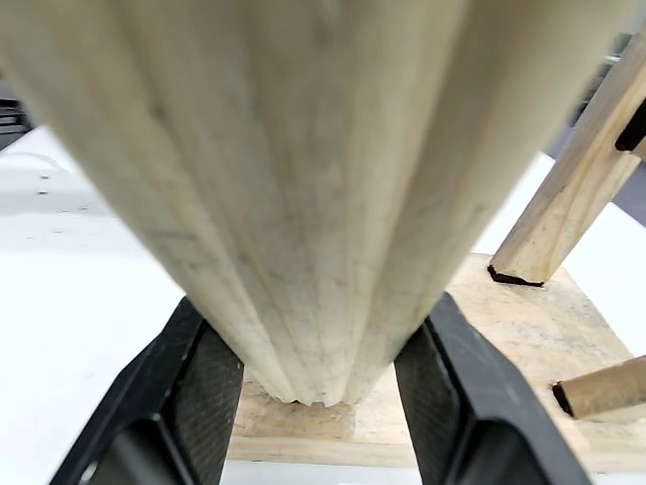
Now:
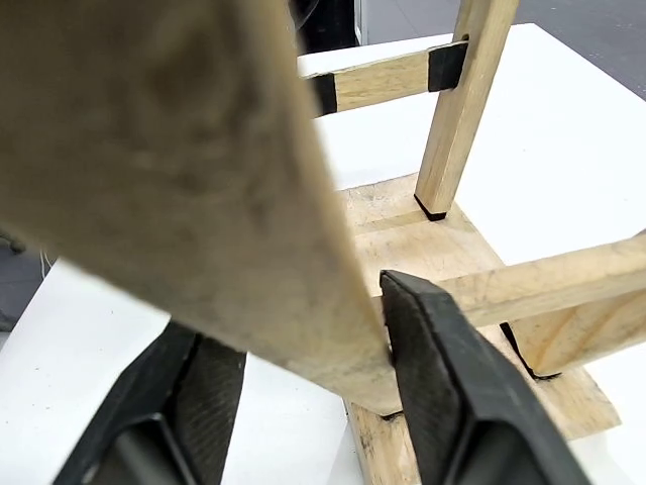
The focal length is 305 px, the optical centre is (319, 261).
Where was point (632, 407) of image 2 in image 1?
out of view
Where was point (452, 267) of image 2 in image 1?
[479, 326]
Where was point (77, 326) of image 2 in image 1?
out of view
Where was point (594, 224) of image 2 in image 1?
[604, 290]
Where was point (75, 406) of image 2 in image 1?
out of view
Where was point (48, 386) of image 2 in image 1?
out of view
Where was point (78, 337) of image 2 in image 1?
out of view
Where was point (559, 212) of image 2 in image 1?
[567, 273]
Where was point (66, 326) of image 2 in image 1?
out of view
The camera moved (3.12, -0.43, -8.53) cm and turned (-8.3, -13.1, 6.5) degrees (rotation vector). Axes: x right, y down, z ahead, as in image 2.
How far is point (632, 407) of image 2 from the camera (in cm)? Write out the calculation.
Match in image 1: out of view, so can't triangulate
Estimated depth ~ 17.8 cm
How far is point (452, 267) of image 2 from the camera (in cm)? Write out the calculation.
Match in image 1: (479, 326)
Lens distortion: small
With the camera's turn undone = (479, 326) rotated by (8.3, 13.1, -6.5) degrees = (583, 262)
Shift in x = 583 - 452 = 131 px
Pixels from centre = 583 - 319 = 264 px
Depth = (focal length * move right - pixels from centre * move ahead) / shift = (305 * 3.12 - 264 * (-8.53)) / 131 = (951.6 - (-2251.92)) / 131 = 3203.52 / 131 = 24.5 cm
